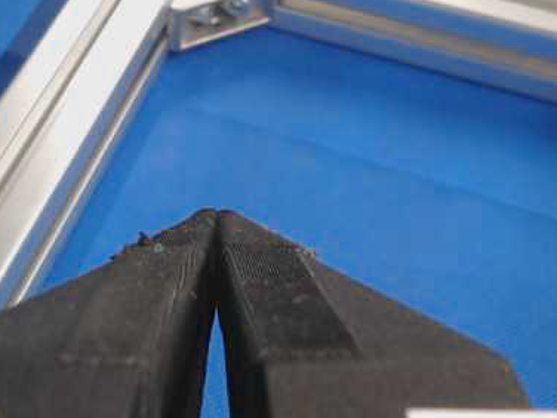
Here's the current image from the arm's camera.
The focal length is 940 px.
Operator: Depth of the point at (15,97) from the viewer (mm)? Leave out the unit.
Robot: 281
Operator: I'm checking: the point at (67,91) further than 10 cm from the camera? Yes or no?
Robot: Yes.
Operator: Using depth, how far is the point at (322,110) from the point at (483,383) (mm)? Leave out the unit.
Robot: 259
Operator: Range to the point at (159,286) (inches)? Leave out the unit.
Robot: 3.8
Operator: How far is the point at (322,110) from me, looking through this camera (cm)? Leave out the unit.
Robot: 32.6
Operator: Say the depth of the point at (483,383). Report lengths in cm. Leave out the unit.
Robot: 7.2
